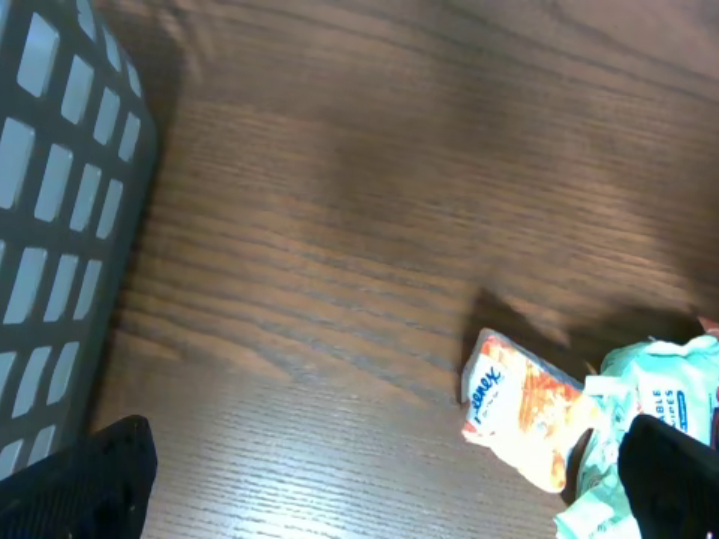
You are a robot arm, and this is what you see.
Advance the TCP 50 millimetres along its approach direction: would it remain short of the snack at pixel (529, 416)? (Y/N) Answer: Y
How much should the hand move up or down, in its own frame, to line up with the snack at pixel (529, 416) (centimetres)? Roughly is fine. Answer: 8 down
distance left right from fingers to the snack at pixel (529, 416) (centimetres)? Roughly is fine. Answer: 6 right
